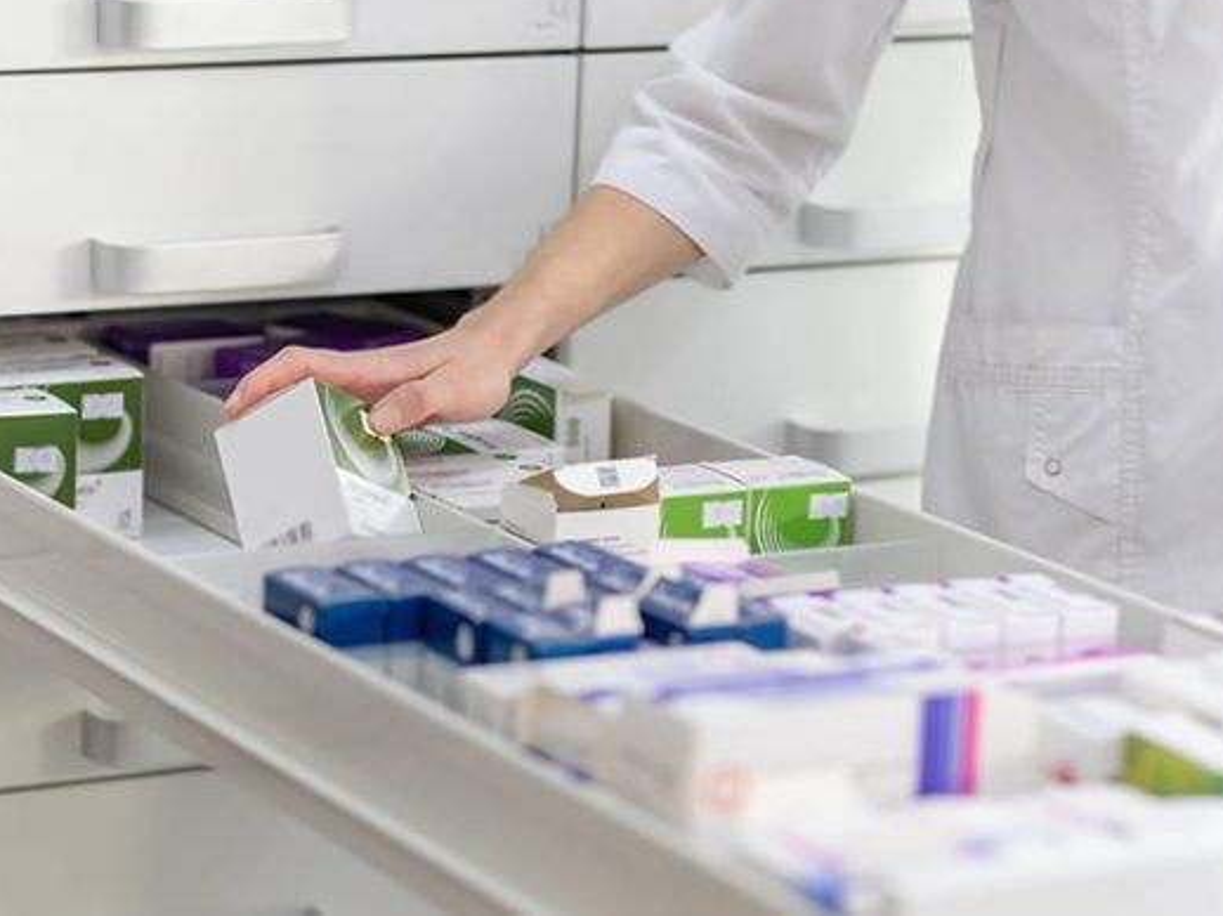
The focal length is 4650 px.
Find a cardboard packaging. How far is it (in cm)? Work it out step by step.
Pixel: (312, 473)
Edge pixels: (218, 445), (411, 501)
Size in pixels = √((411 − 218)² + (501 − 445)²) = 201 px
Actual size ≈ 9.9 cm
Depth = focal length × actual size ÷ size in pixels = 4650 × 9.9 ÷ 201 = 229.0 cm
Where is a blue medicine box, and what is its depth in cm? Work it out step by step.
Pixel: (329, 605)
Edge pixels: (263, 584), (390, 629)
Size in pixels = √((390 − 263)² + (629 − 584)²) = 135 px
Actual size ≈ 5.9 cm
Depth = focal length × actual size ÷ size in pixels = 4650 × 5.9 ÷ 135 = 203.2 cm
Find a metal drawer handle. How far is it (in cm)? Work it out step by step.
Pixel: (225, 20)
Edge pixels: (100, 24), (352, 17)
Size in pixels = √((352 − 100)² + (24 − 17)²) = 252 px
Actual size ≈ 13.8 cm
Depth = focal length × actual size ÷ size in pixels = 4650 × 13.8 ÷ 252 = 254.6 cm
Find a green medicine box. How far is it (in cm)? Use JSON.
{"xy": [10, 435], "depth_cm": 240.9}
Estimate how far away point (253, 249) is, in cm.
259.1
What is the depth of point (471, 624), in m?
2.012
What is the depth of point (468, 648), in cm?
201.5
